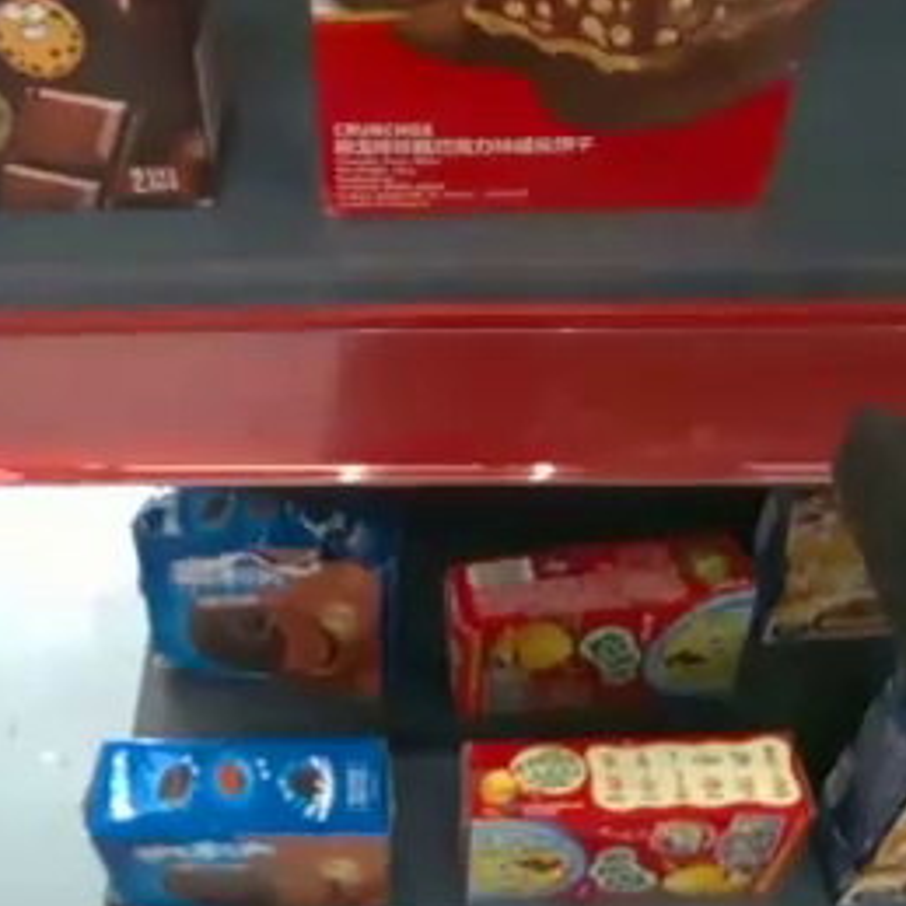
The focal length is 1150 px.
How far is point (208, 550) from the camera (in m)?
0.59
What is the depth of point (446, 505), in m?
0.61
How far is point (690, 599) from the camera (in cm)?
56.1
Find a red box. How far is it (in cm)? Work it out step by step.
Pixel: (610, 820)
Edges: (470, 821), (810, 813)
Apparent size = sqrt((810 - 470)**2 + (821 - 813)**2) = 340 px
Physical size ~ 14.6 cm
Depth = focal length * physical size / apparent size = 1150 * 14.6 / 340 = 49.4 cm
